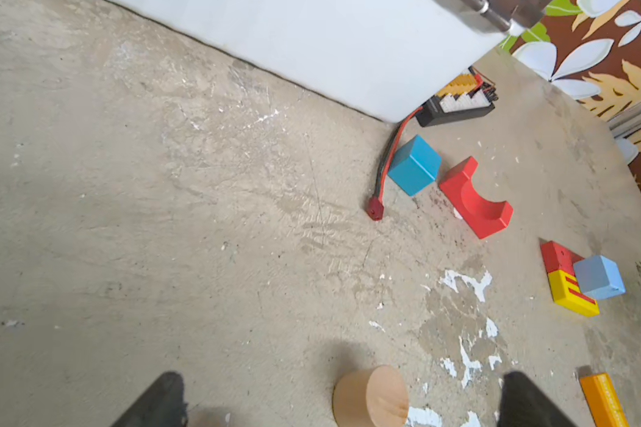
Question: With y pointing up, when moving the mouse from the teal-blue block seen at x=416, y=160 to the light blue cube seen at x=599, y=280, is the vertical offset negative or positive?
Answer: negative

Question: A vertical line sweeps across the photo from right to left. Which does it reach last, the red arch block seen at x=486, y=216 or the light blue cube seen at x=599, y=280?
Answer: the red arch block

Question: If the red arch block seen at x=486, y=216 were slid straight toward the light blue cube seen at x=599, y=280, would it move left or right across the image?
Answer: right

